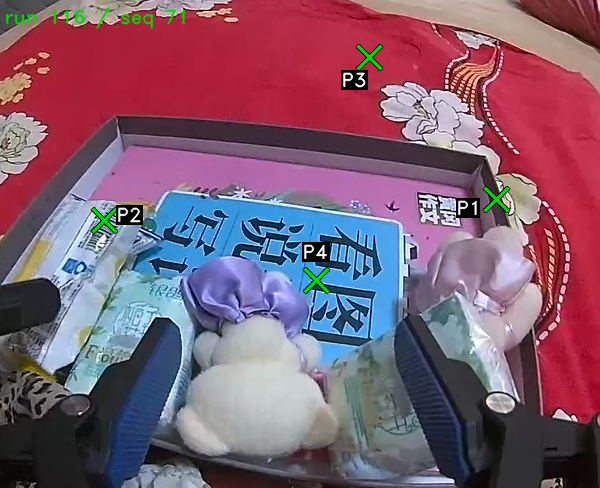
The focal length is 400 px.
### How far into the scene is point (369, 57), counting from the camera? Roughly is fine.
About 418 mm

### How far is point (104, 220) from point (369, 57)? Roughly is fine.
About 354 mm

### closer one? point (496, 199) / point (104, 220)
Point (104, 220)

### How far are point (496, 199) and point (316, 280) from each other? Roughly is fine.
About 134 mm

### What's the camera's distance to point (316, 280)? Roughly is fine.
About 232 mm

